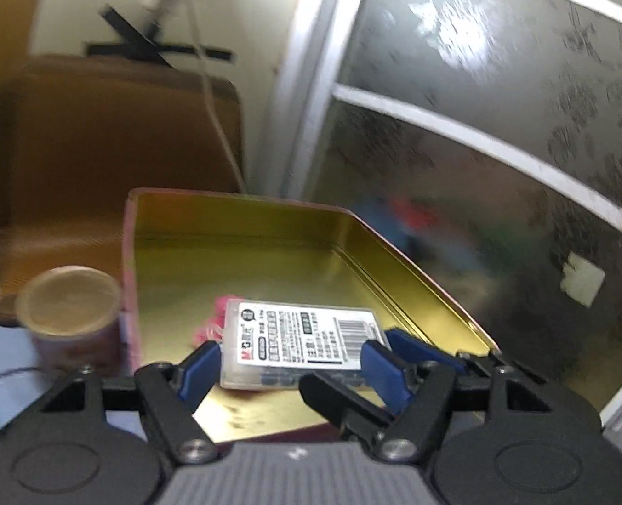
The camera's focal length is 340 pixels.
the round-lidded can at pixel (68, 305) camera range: 7.5 in.
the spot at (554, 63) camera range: 11.8 in.
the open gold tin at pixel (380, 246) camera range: 16.9 in.
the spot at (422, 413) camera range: 2.8 in.
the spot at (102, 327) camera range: 7.5 in.
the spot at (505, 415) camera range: 2.6 in.
